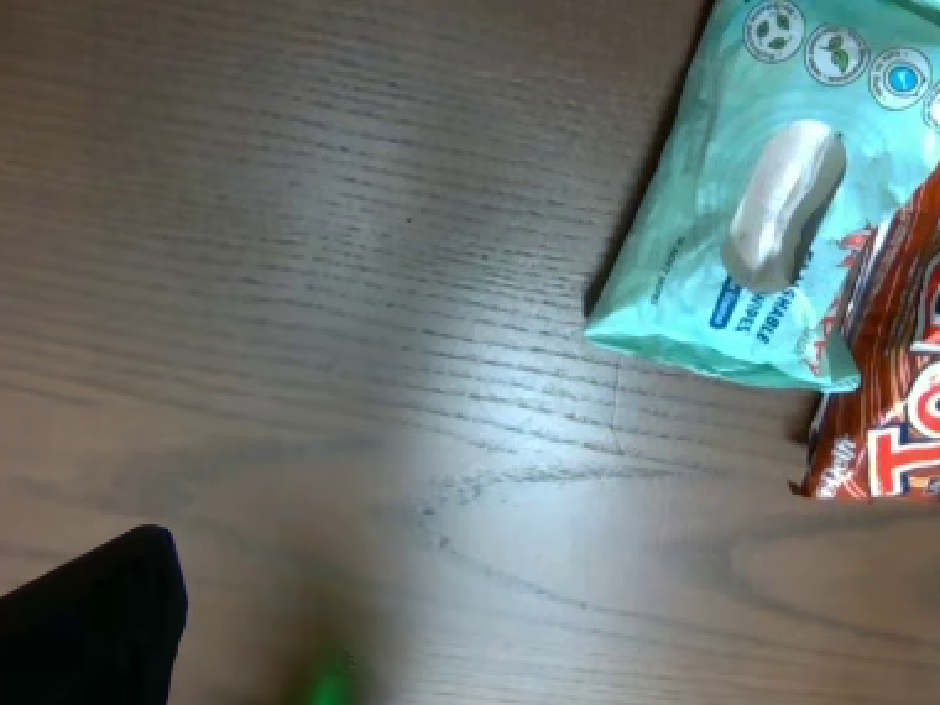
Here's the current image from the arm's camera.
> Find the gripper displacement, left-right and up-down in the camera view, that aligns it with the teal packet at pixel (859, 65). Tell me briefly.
Just 6.6 cm right and 3.8 cm up.
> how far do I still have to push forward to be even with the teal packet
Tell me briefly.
Something like 11.2 cm.
